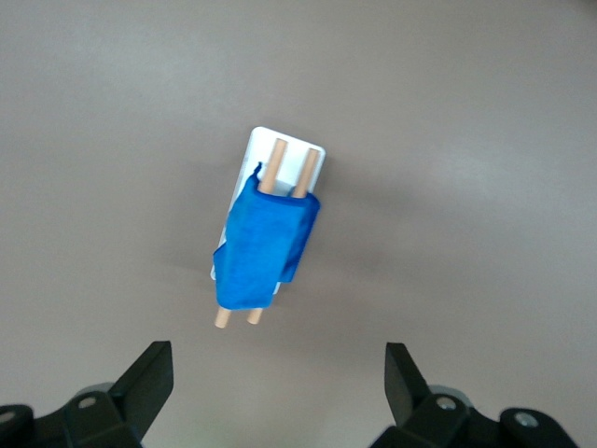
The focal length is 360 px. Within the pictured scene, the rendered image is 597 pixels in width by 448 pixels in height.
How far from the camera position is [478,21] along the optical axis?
0.51 metres

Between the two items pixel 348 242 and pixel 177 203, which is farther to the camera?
pixel 348 242

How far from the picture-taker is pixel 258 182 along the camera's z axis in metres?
0.42

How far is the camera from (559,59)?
20.89 inches

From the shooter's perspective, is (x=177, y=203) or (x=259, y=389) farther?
(x=259, y=389)

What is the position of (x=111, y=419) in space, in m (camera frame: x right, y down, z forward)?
(-0.051, 0.051, 0.096)

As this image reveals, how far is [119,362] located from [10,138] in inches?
14.58

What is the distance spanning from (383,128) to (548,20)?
0.28 meters

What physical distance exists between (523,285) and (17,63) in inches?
32.77

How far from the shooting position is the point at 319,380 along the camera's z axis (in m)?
0.64

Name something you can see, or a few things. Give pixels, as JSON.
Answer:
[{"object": "rack", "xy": [284, 158]}]

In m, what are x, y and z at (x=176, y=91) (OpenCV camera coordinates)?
(-0.170, -0.186, 0.492)

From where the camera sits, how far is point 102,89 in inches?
18.97

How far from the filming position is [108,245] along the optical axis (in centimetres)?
53.8

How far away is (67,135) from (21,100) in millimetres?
67

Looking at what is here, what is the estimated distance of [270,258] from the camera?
44.1cm

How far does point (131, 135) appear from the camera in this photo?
1.644 ft

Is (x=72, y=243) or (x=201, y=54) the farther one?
(x=72, y=243)
